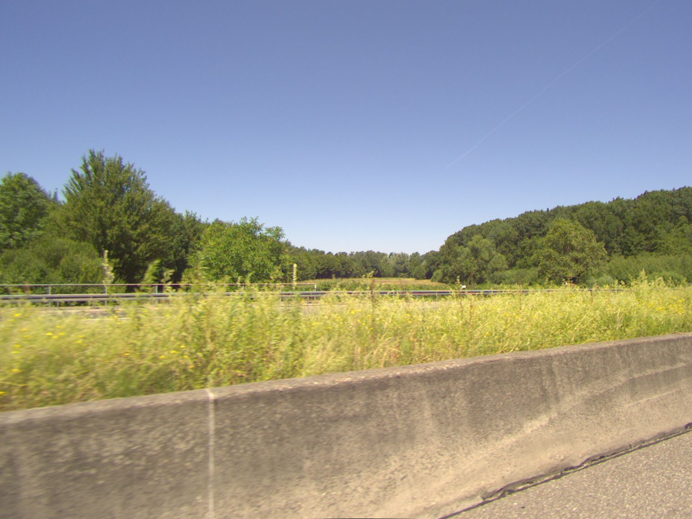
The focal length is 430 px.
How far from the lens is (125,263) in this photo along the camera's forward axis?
36.3 metres

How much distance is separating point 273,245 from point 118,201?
47.6 ft

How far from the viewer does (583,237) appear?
7134cm

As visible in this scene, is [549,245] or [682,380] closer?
[682,380]

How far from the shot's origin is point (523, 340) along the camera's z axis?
357cm

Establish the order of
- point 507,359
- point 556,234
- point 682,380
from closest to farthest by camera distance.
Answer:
point 507,359 → point 682,380 → point 556,234

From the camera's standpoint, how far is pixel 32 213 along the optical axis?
119ft

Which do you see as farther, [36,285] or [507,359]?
[36,285]

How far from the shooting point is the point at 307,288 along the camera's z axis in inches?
977

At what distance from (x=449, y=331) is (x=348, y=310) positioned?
103cm

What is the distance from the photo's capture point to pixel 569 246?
246 feet

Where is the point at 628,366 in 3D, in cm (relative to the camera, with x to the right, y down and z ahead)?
(262, 96, 382)

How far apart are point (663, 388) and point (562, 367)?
5.43ft

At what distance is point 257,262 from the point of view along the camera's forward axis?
28379 millimetres

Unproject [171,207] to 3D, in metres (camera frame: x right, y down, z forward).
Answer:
(-15.05, -4.31, 37.67)

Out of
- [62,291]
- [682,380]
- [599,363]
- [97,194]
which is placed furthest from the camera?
[97,194]

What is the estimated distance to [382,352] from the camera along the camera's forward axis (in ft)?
10.2

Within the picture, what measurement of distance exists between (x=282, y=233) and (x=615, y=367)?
26481 millimetres

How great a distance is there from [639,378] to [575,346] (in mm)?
826

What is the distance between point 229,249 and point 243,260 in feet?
4.58

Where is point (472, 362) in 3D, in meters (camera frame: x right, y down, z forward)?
(0.91, 0.71, 3.01)

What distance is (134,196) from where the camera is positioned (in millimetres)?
36449

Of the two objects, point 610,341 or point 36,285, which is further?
point 36,285
